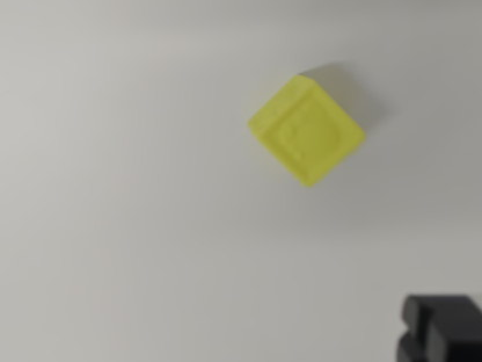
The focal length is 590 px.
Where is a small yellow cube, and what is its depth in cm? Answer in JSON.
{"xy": [301, 125], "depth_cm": 40.1}
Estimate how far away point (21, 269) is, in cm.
47.4
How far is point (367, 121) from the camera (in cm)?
44.7
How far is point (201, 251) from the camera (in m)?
0.47
